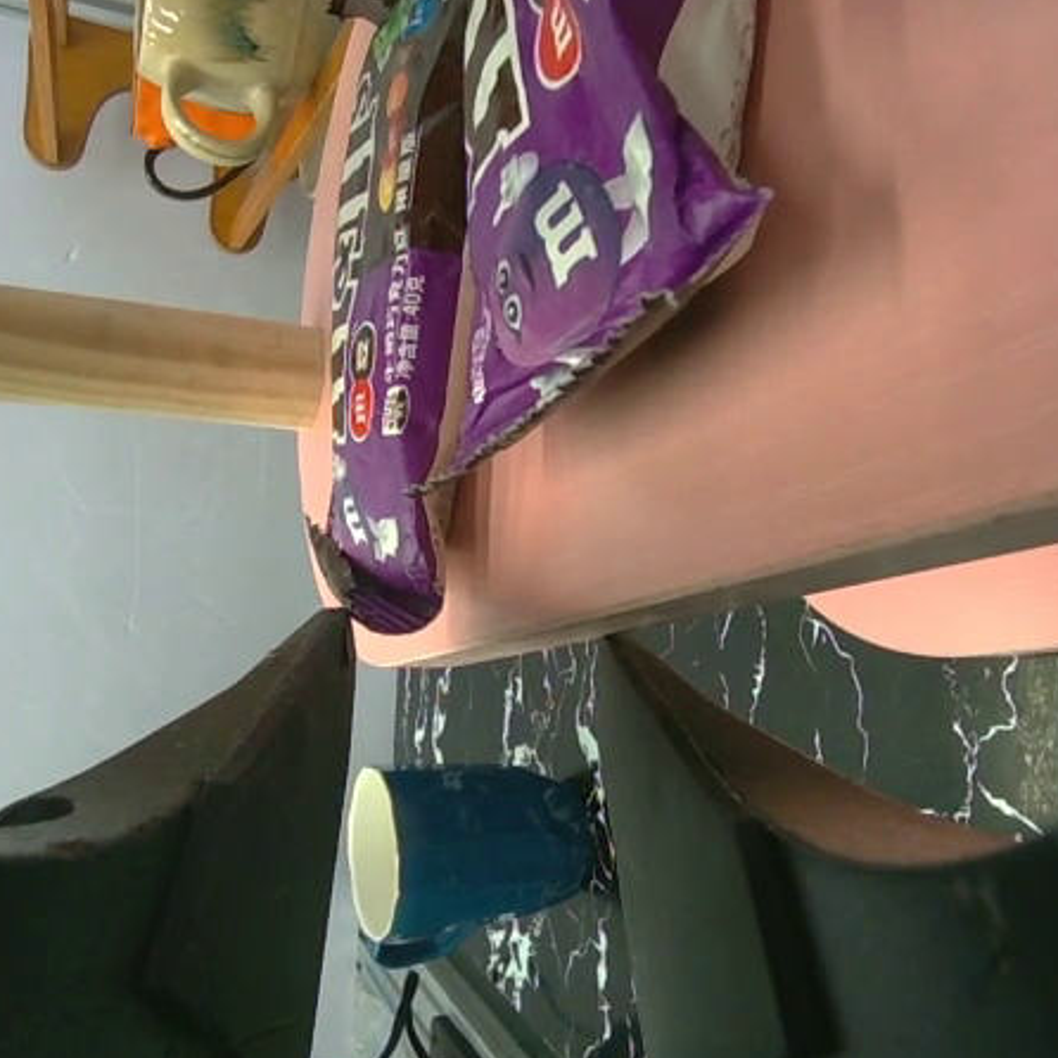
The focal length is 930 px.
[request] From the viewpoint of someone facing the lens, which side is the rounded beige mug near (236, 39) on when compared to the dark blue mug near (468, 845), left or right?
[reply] Right
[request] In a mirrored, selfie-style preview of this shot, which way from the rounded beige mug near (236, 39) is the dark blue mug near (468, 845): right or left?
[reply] Left
